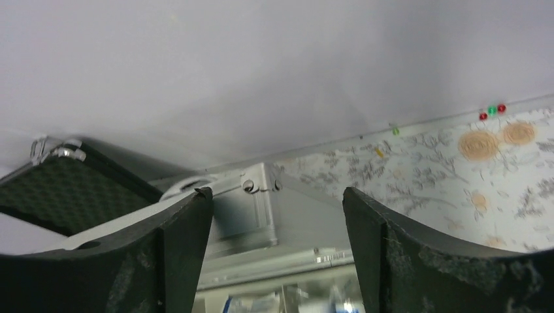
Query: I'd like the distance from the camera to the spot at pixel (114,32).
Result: 0.222 metres
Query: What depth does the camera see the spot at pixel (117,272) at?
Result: 0.064 metres
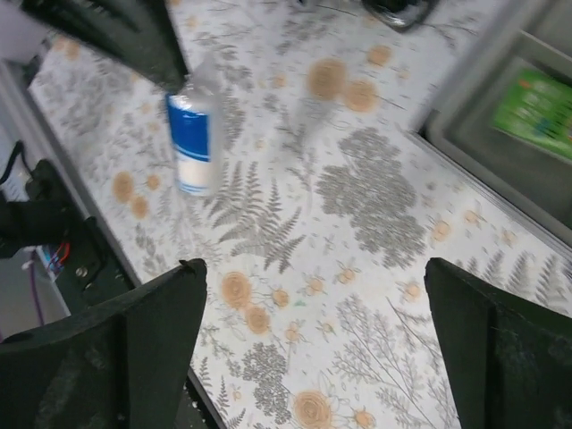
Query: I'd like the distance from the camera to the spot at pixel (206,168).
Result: 0.266 metres
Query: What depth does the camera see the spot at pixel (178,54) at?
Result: 0.216 metres
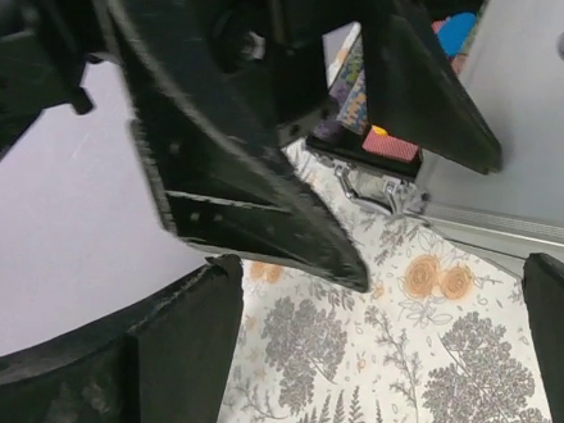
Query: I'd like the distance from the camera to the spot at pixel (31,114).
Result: 0.282 metres
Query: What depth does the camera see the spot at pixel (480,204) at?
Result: 0.229 metres
